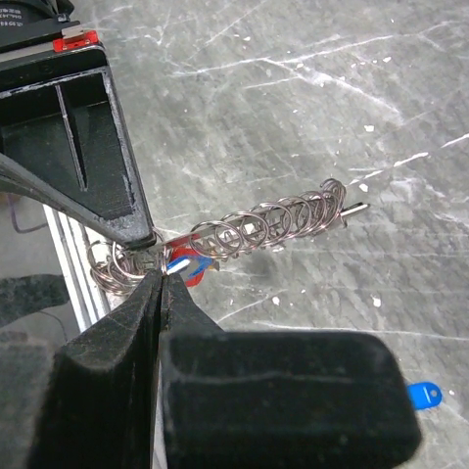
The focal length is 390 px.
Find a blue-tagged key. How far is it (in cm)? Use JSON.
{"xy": [425, 395], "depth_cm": 34.7}
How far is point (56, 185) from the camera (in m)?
0.167
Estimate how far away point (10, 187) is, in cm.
19.4
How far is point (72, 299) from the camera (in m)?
0.474
